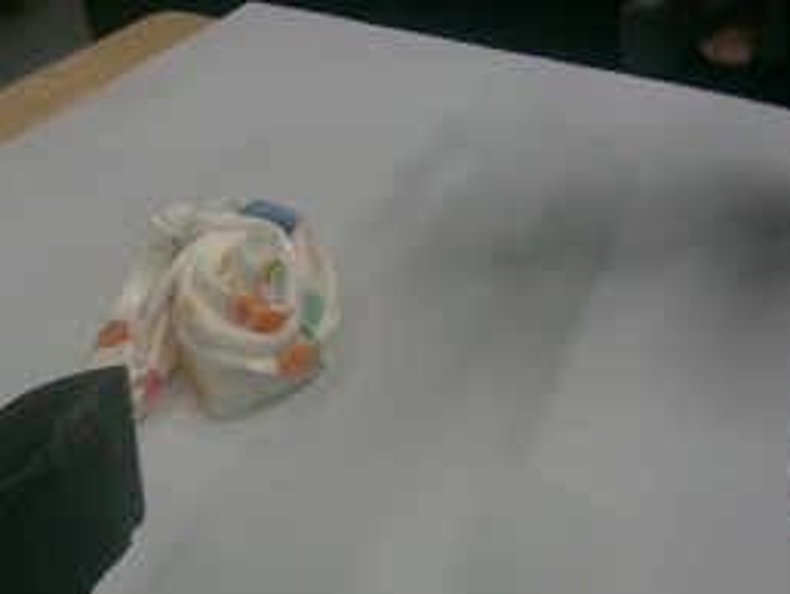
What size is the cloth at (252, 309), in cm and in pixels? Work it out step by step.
Real size ≈ 9.5 cm
Edges: (115, 309), (336, 309)
Size in the image = 336 - 115 = 221 px
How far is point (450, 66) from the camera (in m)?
0.509
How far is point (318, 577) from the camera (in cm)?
22.4
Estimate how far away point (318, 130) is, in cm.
43.4
